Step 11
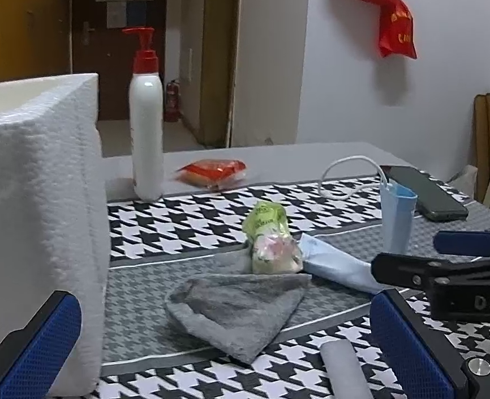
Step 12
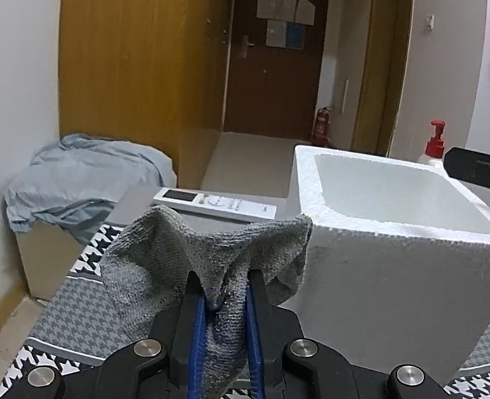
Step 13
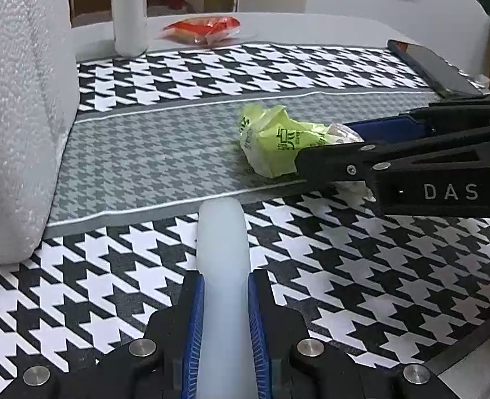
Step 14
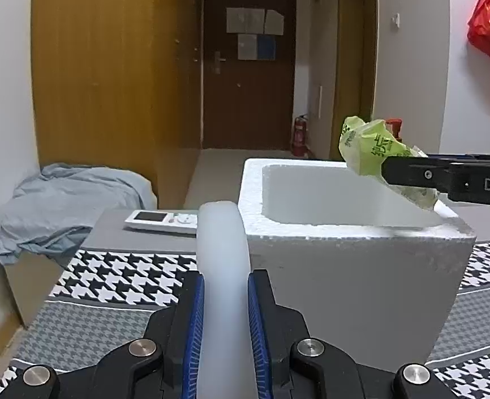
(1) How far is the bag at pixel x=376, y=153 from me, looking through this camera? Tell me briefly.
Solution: 0.22 metres.
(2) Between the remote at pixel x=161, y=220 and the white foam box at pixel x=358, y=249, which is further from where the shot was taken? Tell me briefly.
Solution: The remote is further.
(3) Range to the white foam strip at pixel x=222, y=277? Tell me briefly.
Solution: 0.12 metres from the camera.
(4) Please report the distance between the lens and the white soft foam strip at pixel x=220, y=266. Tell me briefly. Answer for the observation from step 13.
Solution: It's about 0.13 metres away.
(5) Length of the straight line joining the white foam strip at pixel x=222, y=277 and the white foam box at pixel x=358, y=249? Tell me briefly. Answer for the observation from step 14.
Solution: That's roughly 0.12 metres.
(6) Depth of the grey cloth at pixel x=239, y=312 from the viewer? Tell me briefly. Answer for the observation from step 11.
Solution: Approximately 0.23 metres.
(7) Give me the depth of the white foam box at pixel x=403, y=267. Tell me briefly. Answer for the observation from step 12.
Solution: 0.20 metres from the camera.
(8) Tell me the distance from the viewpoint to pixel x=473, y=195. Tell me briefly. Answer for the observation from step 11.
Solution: Roughly 1.95 metres.
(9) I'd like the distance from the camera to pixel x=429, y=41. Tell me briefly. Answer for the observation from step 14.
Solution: Somewhere near 1.38 metres.
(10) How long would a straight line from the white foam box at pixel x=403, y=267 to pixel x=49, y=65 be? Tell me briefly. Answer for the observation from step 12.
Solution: The distance is about 1.54 metres.
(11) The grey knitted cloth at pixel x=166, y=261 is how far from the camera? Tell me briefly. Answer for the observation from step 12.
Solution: Approximately 0.11 metres.
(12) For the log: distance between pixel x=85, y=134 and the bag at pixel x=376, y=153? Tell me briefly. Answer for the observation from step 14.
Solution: Roughly 1.47 metres.
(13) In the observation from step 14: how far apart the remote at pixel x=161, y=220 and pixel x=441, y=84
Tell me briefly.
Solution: I get 1.41 metres.
